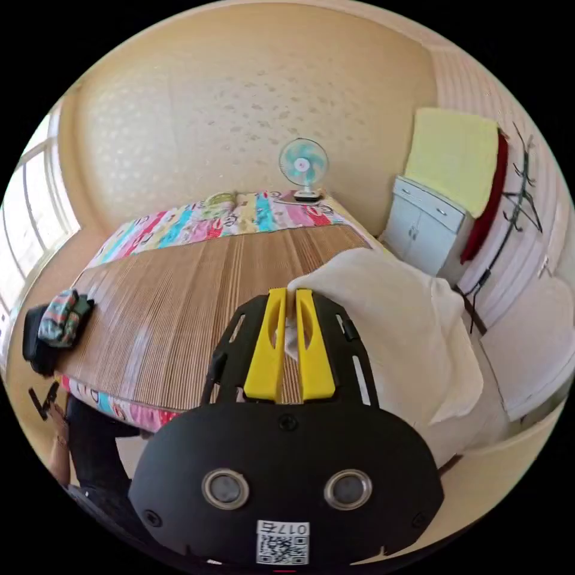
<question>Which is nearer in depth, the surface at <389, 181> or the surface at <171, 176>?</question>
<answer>the surface at <171, 176></answer>
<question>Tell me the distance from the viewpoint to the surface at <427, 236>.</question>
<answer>1.46 meters</answer>
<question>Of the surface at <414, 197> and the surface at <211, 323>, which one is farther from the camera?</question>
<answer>the surface at <414, 197></answer>
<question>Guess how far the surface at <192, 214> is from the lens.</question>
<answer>1.40 meters</answer>
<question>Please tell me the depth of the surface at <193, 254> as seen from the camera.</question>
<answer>0.92 meters</answer>
